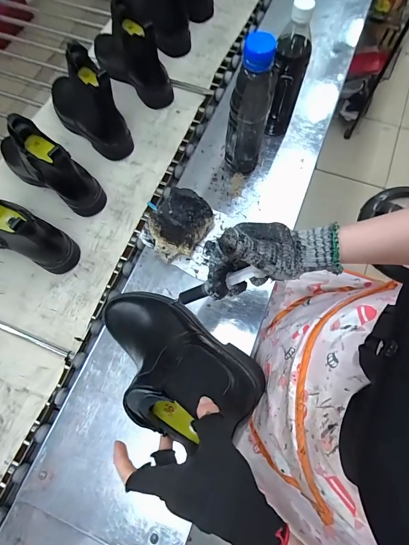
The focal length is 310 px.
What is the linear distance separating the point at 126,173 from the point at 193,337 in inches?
15.67

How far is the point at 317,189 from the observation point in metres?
1.54

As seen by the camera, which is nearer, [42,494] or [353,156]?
[42,494]

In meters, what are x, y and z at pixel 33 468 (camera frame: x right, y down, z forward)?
(-0.234, 0.268, 0.416)

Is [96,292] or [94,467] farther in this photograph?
[96,292]

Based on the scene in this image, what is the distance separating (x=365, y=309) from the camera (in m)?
0.33

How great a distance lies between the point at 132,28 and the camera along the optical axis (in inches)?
22.63

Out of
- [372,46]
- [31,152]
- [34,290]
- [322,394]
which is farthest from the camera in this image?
[372,46]

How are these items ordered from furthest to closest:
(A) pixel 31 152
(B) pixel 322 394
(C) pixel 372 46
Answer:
(C) pixel 372 46 > (A) pixel 31 152 > (B) pixel 322 394

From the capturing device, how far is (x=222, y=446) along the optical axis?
27.6 centimetres

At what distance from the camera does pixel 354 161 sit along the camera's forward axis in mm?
1598

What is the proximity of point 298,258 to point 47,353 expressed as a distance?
1.399 feet

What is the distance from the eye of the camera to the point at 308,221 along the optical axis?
1.69 meters

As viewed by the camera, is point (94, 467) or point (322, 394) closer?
point (322, 394)

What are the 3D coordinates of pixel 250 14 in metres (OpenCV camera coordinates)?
(0.116, -0.659, 0.789)

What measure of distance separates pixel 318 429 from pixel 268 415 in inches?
3.09

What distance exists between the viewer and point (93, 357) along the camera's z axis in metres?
0.47

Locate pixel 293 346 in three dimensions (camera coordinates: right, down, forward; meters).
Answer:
(0.108, 0.090, 0.372)

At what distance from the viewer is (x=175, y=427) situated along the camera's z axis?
31.7 cm

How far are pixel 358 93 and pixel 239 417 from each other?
5.324 ft

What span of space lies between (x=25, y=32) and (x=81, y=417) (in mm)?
984

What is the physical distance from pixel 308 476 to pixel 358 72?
1.55 meters

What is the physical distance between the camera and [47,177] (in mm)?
523
